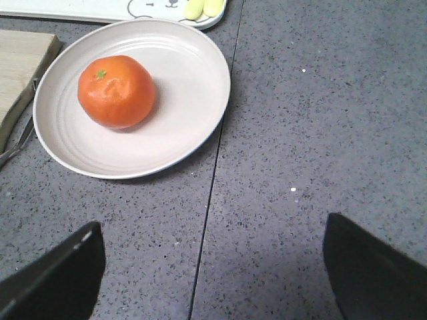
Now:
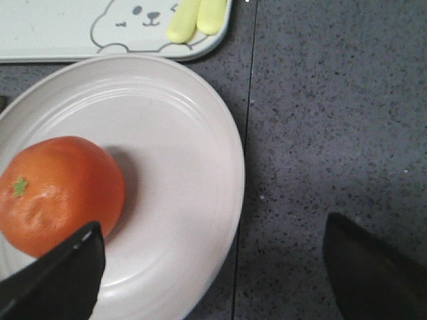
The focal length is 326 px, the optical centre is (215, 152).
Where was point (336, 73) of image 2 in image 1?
[288, 47]
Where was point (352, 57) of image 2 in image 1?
[298, 39]
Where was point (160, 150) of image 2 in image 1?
[175, 80]
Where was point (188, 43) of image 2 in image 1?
[196, 20]
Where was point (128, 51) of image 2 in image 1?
[155, 21]
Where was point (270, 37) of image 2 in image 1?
[250, 23]
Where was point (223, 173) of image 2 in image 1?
[215, 92]
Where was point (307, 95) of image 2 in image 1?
[269, 58]
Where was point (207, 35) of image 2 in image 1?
[209, 17]
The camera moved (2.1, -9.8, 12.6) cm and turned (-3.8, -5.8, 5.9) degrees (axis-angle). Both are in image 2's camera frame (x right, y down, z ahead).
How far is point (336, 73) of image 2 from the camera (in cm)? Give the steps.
Match in image 1: (288, 47)
Lens distortion: small
Corrected for the turn = (288, 47) rotated by (3.8, 5.8, -5.9) degrees = (313, 10)
Disparity in y = 10 - 73 = -63 px
Pixels from centre = 10 - 152 = -142 px
Depth = (focal length * move down - pixels from centre * move ahead) / disparity = (326 * (-9.8) - (-142) * 12.6) / (-63) = (-3194.8 - (-1789.2)) / (-63) = -1405.6 / (-63) = 22.3 cm
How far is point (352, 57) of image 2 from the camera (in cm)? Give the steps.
Match in image 1: (298, 39)
Lens distortion: small
Corrected for the turn = (298, 39) rotated by (3.8, 5.8, -5.9) degrees = (323, 0)
Disparity in y = 0 - 57 = -57 px
Pixels from centre = 0 - 152 = -152 px
Depth = (focal length * move down - pixels from centre * move ahead) / disparity = (326 * (-9.8) - (-152) * 12.6) / (-57) = (-3194.8 - (-1915.2)) / (-57) = -1279.6 / (-57) = 22.4 cm
